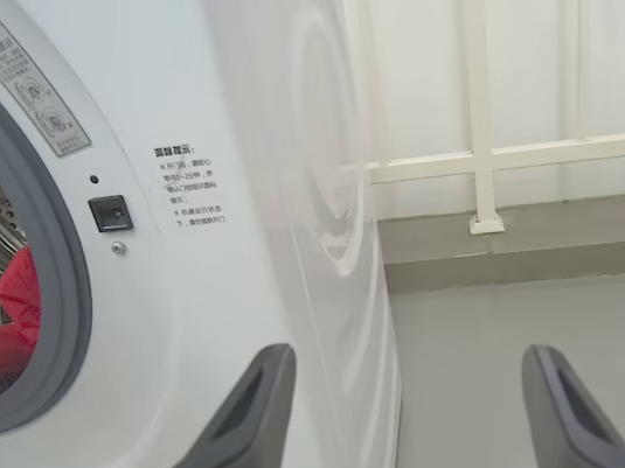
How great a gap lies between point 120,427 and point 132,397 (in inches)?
1.33

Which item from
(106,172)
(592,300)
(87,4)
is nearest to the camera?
(87,4)

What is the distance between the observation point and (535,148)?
1.210m

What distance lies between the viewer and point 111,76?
12.92 inches

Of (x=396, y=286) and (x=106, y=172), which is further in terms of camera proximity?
(x=396, y=286)

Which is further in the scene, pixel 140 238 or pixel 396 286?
pixel 396 286

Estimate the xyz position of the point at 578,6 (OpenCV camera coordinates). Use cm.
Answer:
(53.5, -46.1, 116.4)

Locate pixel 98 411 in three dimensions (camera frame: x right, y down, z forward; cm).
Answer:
(-16.3, 13.6, 44.6)

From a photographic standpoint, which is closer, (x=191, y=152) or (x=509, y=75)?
(x=191, y=152)

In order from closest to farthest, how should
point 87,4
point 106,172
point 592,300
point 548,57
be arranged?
point 87,4 → point 106,172 → point 592,300 → point 548,57

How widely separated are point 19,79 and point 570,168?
122.6 cm

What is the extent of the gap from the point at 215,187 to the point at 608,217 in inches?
44.30

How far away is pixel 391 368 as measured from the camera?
2.640 feet

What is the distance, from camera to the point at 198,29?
312 millimetres

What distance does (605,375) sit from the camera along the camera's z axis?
0.836 meters

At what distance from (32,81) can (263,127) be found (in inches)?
5.10

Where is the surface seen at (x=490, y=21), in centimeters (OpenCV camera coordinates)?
(36.6, -43.9, 121.8)

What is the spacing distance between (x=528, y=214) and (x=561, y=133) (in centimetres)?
19.1

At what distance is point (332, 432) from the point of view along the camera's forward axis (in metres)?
0.433

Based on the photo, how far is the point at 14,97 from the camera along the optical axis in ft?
1.194

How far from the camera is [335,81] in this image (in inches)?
23.66

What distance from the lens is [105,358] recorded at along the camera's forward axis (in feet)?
1.399

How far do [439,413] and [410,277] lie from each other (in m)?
0.424
